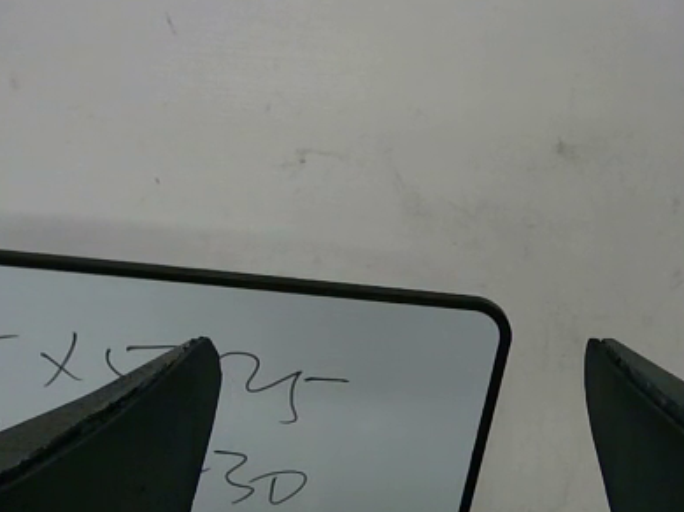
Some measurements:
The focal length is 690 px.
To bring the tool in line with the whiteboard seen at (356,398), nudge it left.
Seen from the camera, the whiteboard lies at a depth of 33.0 centimeters.
